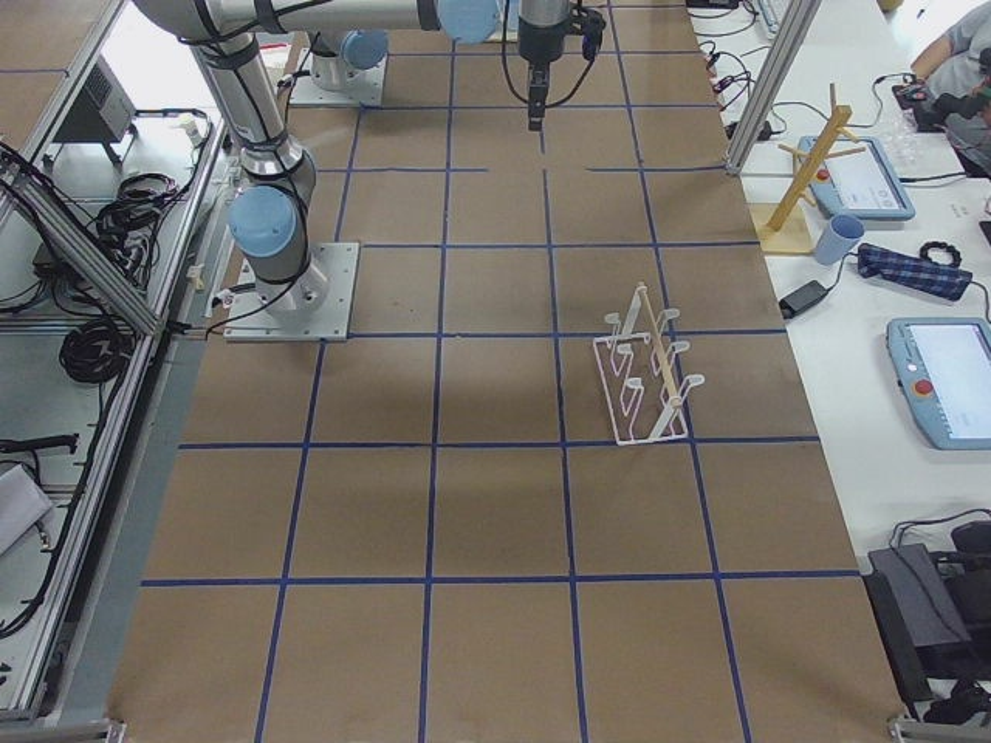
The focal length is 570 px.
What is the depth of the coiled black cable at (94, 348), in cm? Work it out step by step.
Opposite edges: (78, 380), (109, 317)
Physical span ≈ 22.5 cm
Span in the image = √((109 − 78)² + (380 − 317)²) = 70 px
Depth = focal length × physical span ÷ span in the image = 570 × 22.5 ÷ 70 = 183.2 cm
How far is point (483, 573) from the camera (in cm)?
95.0
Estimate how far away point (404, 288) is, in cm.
123.8
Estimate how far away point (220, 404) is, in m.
1.102
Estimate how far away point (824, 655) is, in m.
0.884
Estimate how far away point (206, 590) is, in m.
0.936
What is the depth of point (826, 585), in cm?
93.4
